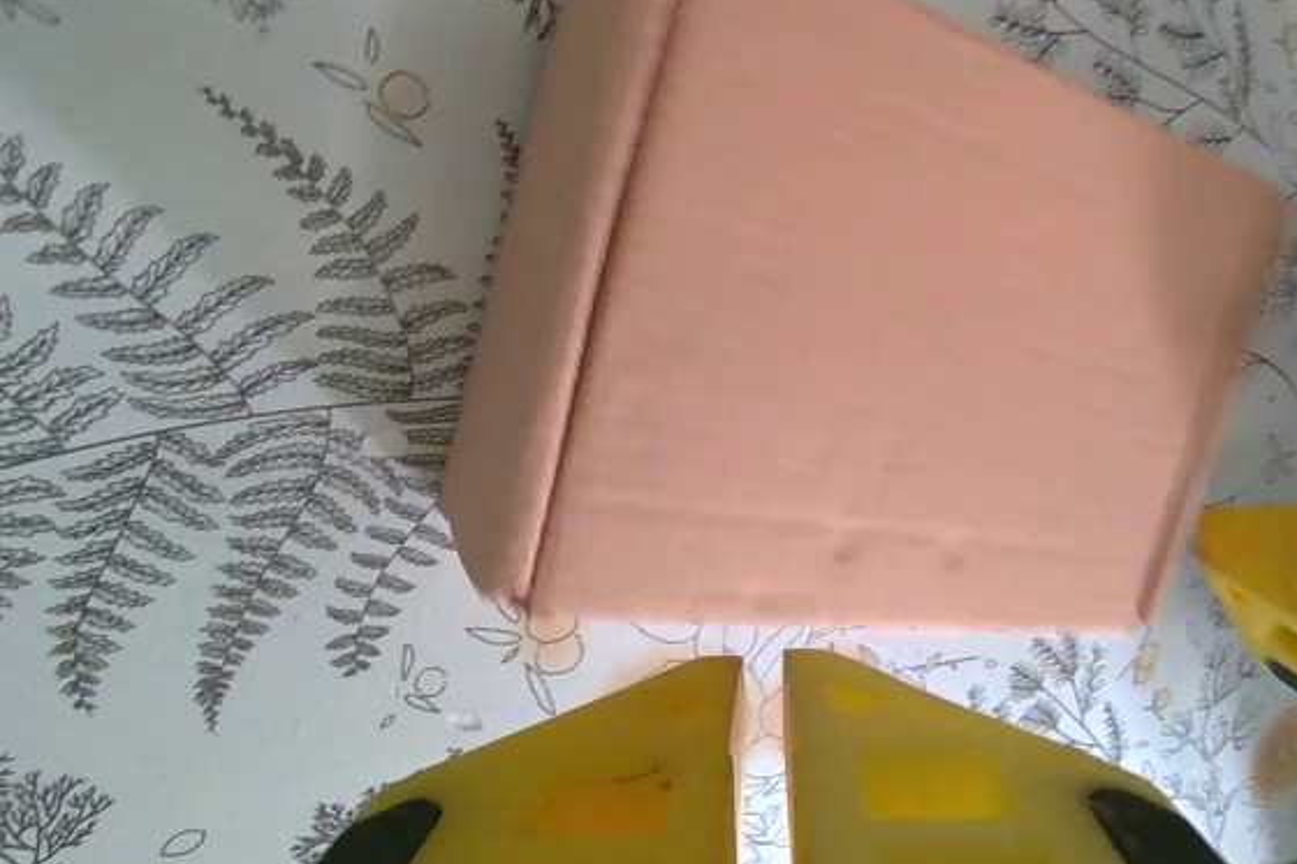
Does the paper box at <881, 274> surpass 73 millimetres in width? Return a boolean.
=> True
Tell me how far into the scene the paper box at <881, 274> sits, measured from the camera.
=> Looks like 14.4 centimetres.
